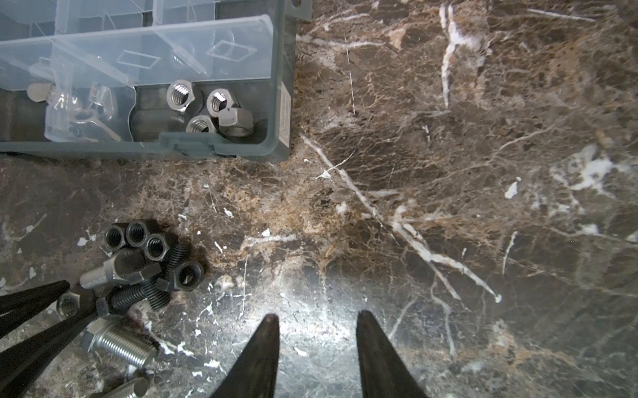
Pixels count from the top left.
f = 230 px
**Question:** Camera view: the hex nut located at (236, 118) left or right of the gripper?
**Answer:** Left

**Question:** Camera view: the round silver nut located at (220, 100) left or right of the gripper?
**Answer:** Left

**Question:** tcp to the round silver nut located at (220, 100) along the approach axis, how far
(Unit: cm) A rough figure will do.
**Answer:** 13 cm

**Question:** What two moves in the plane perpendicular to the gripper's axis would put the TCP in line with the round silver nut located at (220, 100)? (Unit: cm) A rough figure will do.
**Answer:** Left: 8 cm, up: 7 cm

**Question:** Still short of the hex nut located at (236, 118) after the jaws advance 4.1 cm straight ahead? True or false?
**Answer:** True

